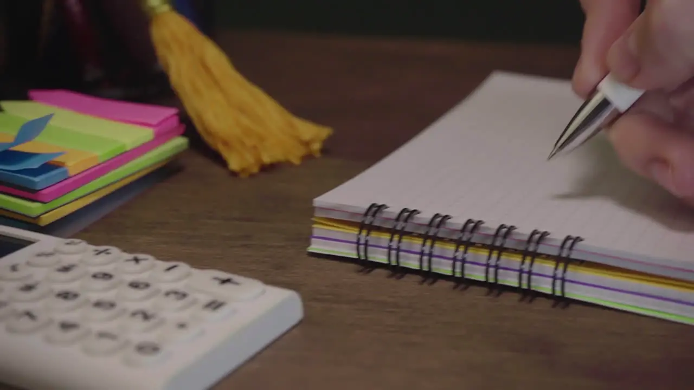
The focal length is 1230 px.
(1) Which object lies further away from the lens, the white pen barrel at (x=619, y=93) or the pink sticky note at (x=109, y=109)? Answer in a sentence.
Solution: Comparing how far the white pen barrel at (x=619, y=93) and the pink sticky note at (x=109, y=109) are from the camera, the farther is the pink sticky note.
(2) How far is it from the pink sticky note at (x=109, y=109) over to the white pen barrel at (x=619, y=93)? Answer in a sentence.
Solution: The pink sticky note at (x=109, y=109) and the white pen barrel at (x=619, y=93) sit about 0.161 m from each other.
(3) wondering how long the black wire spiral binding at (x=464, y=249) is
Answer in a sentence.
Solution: The physical length of the black wire spiral binding at (x=464, y=249) comes to roughly 0.058 m.
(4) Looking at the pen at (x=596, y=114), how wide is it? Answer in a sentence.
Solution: Side to side, the width of the pen at (x=596, y=114) is about 0.009 m.
